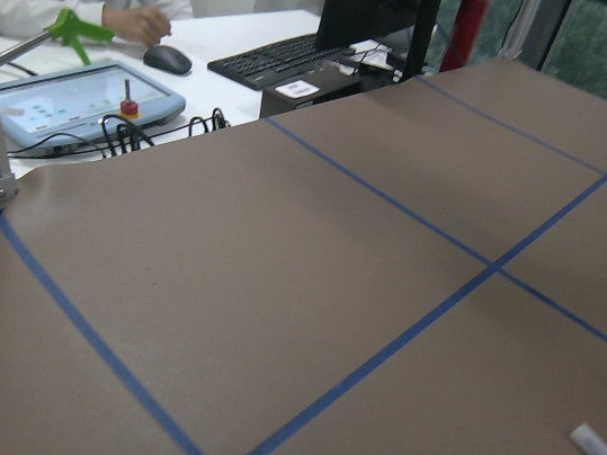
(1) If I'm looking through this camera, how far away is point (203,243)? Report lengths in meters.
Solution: 0.539 meters
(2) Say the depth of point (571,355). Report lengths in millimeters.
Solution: 507 millimeters
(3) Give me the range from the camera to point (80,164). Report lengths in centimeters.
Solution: 60.8 centimeters
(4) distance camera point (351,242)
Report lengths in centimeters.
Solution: 58.7 centimeters
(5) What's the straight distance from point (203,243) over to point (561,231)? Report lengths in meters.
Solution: 0.465 meters
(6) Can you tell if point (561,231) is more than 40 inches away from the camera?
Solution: No
